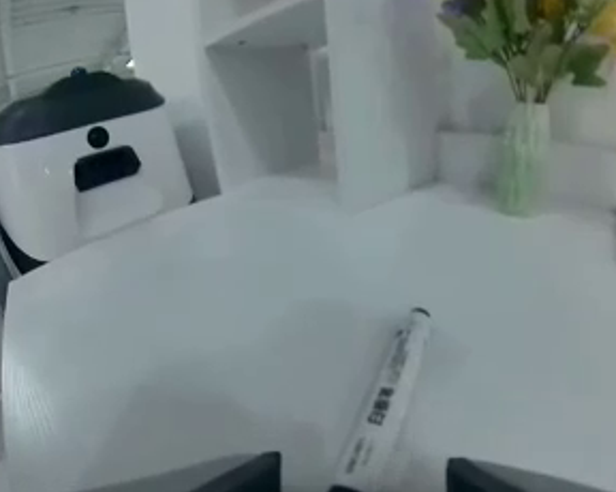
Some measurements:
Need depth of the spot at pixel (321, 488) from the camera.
9.7 centimeters.

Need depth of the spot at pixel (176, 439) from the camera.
12.7 centimeters.

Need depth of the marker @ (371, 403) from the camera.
11.5 centimeters.

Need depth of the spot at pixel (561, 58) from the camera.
24.4 centimeters.

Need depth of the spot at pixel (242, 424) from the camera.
13.0 centimeters.

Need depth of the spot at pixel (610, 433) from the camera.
8.4 centimeters.

